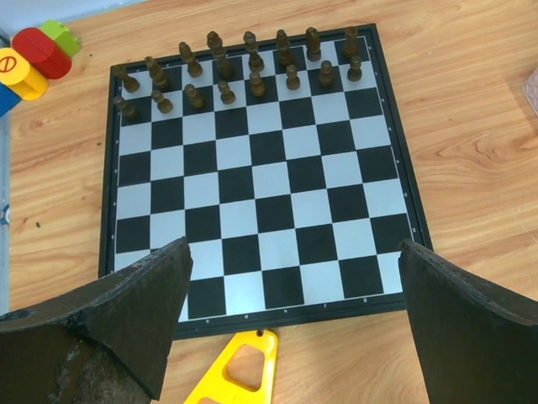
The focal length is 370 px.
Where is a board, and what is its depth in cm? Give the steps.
Location: (271, 186)
Edge pixels: (102, 209), (410, 163)
Apparent span = √((410 - 102)² + (209 - 163)²) = 311 px
True span ≈ 31.3 cm
Distance = focal length · true span / apparent span = 370 · 31.3 / 311 = 37.2 cm
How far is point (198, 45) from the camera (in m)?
0.454
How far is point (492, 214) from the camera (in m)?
0.355
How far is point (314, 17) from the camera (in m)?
0.454
